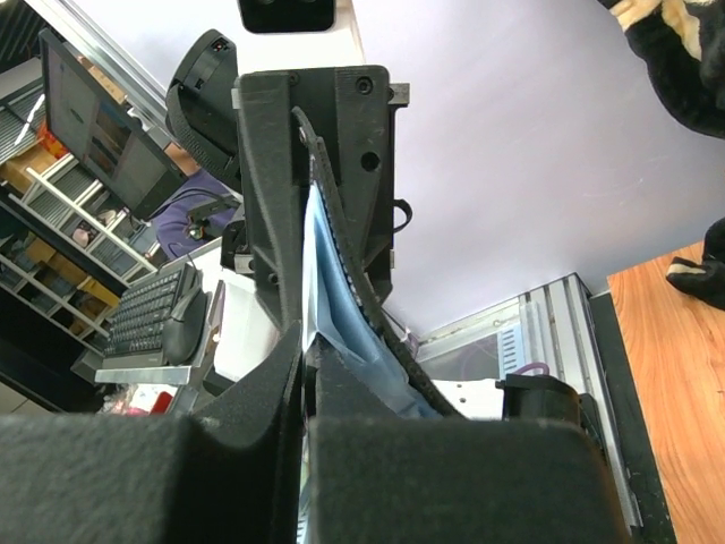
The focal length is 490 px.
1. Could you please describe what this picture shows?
A wrist-level view shows a dark gripper with thin light blue material between its jaws, with a computer workstation and metal shelving on the left and a wood-grain surface on the right.
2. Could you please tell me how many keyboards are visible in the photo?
One keyboard
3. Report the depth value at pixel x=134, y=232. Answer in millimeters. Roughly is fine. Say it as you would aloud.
Four thousand one hundred fifty-eight millimetres.
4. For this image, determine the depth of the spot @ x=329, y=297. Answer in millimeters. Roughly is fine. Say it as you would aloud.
One hundred twenty-five millimetres.
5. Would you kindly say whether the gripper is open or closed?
The gripper appears to be closed, or very nearly so, on some thin light blue material.
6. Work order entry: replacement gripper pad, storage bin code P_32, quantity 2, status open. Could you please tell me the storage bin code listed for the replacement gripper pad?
P_32
